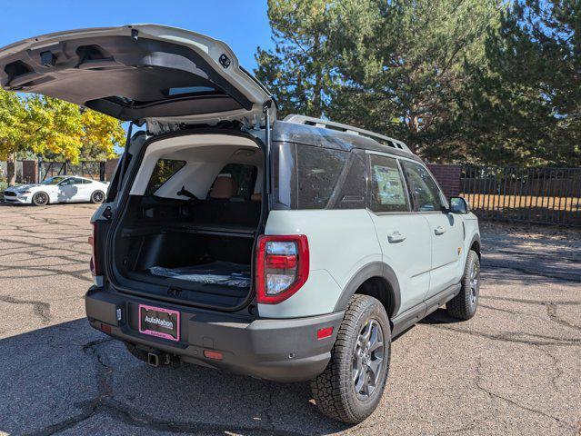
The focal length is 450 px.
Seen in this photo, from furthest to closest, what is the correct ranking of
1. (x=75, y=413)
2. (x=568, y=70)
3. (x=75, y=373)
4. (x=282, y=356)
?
(x=568, y=70)
(x=75, y=373)
(x=75, y=413)
(x=282, y=356)

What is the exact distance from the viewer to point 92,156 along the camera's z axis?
5291 centimetres

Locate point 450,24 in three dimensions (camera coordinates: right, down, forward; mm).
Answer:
(6363, -7683, 18047)

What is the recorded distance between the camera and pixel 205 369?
12.1 feet

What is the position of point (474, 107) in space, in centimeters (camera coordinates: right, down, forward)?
(633, -381, 1565)

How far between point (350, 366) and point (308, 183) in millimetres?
1135

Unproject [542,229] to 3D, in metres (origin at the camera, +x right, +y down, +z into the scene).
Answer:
(7.95, 0.36, 14.33)

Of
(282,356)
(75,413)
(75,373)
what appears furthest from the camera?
(75,373)

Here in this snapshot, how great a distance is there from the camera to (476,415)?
3.00 m

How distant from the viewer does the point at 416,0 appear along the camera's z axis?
18625 mm

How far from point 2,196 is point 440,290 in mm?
23664

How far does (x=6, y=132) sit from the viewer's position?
1966 centimetres

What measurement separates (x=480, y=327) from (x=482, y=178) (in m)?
12.6

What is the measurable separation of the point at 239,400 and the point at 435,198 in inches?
103

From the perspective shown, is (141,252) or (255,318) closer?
(255,318)

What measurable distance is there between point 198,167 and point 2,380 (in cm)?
225

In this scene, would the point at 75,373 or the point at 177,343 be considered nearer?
the point at 177,343

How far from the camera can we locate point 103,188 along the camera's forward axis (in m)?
21.6

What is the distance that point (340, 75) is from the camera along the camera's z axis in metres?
21.0

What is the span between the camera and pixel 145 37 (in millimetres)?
2375

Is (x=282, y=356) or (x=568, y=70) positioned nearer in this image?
(x=282, y=356)

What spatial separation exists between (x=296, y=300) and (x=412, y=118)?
18.7 metres

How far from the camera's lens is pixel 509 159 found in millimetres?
15180
